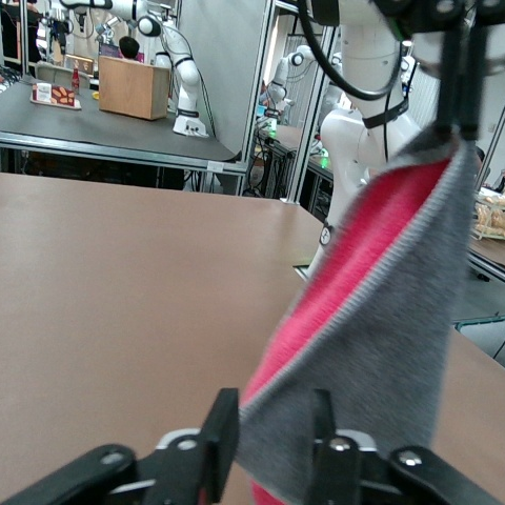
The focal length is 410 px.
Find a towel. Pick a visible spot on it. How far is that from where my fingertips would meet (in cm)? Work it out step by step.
Where the fingertips would meet: at (274, 411), depth ≈ 16.4 cm
Towel: at (363, 336), depth ≈ 16.4 cm
Ahead = object depth - fingertip depth = 16.4 - 16.4 = 0.0 cm
Right of the fingertips ≈ 3.6 cm
Down from the fingertips ≈ -3.1 cm
Straight-line distance = √(ahead² + right² + down²) = √(0.0² + 3.6² + (-3.1)²) = 4.8 cm
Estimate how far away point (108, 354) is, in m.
0.59
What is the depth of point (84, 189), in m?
1.22
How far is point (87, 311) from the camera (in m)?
0.67
